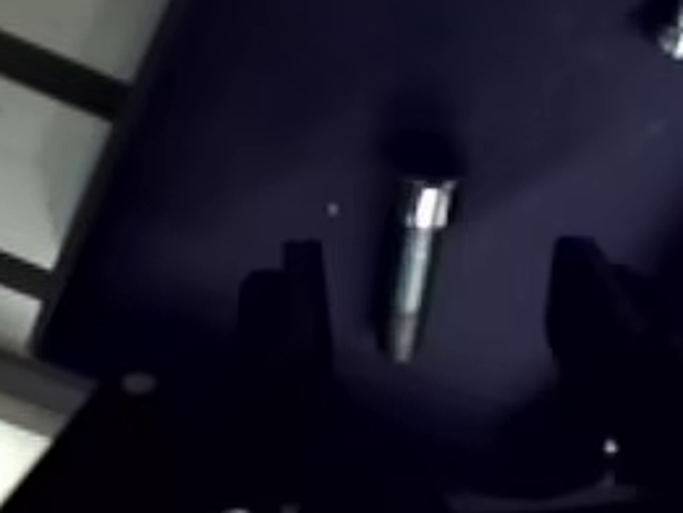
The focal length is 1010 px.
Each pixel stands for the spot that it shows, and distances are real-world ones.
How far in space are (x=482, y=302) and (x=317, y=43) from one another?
69 mm

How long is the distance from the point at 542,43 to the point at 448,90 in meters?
0.020

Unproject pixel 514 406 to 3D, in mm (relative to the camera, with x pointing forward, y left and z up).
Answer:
(231, -40, -35)

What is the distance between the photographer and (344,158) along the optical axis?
0.191 m

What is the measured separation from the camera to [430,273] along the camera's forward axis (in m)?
0.198

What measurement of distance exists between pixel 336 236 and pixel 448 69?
0.042m

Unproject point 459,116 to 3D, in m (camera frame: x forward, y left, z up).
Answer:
(0.187, -0.022, 0.026)

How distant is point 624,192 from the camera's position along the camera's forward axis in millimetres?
198

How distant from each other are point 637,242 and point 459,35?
62 mm

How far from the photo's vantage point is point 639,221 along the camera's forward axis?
0.202 m

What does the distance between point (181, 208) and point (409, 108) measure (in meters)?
0.049

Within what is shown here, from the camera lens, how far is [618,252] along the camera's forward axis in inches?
8.13

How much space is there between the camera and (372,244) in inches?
8.02

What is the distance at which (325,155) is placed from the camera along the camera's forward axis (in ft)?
0.628

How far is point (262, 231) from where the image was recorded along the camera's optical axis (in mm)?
201

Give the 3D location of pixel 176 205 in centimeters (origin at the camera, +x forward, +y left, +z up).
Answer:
(19.7, 3.2, 1.0)

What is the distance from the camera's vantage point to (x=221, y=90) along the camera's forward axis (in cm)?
18.2

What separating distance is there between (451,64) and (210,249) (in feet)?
0.203
